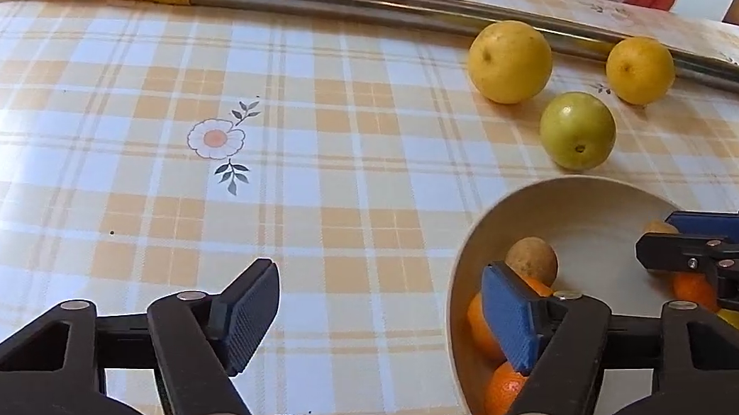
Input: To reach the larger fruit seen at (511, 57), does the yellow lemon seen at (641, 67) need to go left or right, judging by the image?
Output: left
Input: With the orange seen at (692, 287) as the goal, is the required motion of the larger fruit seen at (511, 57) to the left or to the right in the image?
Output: right
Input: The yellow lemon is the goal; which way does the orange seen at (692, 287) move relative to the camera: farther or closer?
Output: farther
